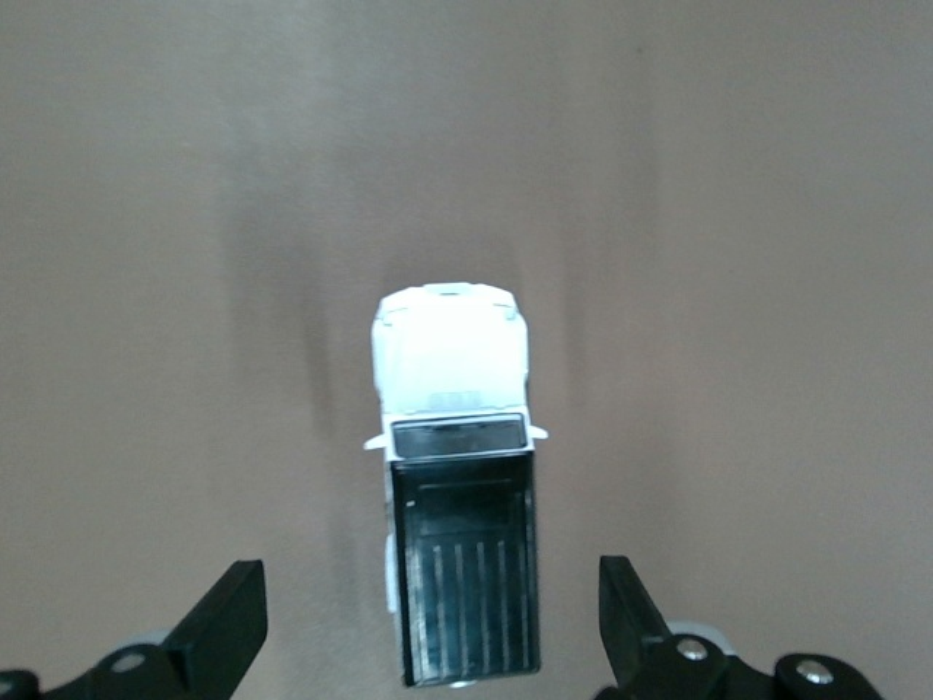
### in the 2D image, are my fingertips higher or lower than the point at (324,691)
In the 2D image, the fingertips appear higher than the point at (324,691).

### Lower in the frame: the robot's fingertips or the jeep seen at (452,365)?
In the frame, the robot's fingertips appear lower than the jeep seen at (452,365).

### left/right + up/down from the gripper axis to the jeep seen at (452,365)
You'd move 0.004 m to the right and 0.057 m up.

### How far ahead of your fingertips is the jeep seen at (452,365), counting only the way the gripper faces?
Looks like 0.025 m.

